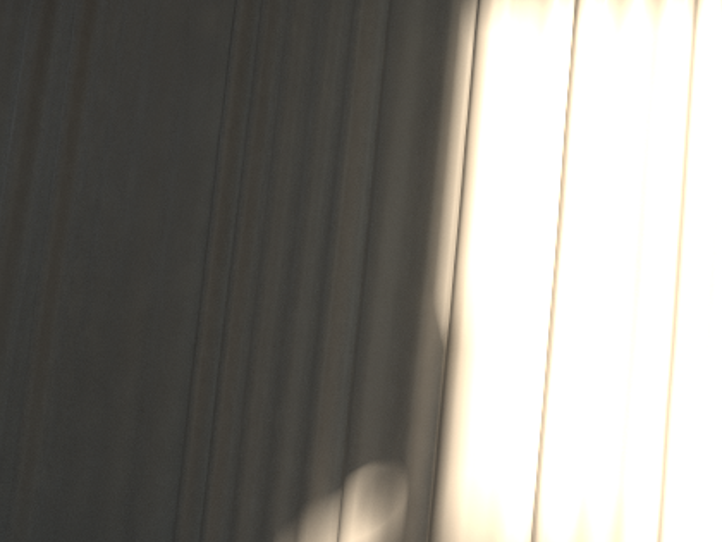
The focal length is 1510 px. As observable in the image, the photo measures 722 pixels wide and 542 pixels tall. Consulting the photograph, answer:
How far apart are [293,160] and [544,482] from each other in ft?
8.02

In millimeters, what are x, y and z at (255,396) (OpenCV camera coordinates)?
(-596, 716, 8645)

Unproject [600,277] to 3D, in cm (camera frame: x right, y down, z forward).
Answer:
(127, 4, 794)

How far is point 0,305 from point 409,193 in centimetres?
275

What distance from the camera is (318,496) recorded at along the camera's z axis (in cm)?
837

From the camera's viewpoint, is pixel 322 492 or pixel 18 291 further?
pixel 18 291

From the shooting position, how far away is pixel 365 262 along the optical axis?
8.58 m

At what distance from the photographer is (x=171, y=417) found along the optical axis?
29.2 feet

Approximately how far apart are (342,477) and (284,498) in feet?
1.14

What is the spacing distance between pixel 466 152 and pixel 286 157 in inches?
44.8

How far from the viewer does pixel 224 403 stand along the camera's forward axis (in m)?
8.69

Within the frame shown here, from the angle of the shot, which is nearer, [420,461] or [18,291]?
[420,461]

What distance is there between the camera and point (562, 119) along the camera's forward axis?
8.21m

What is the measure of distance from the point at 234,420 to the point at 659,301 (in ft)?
8.38

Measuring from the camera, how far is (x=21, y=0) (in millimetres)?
9913

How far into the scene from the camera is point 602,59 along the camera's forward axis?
8.17 m

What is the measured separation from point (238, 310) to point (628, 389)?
93.1 inches

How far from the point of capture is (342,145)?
8650 mm

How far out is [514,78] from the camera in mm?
8343

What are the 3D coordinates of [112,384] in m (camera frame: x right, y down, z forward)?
(-1.46, 0.68, 9.06)
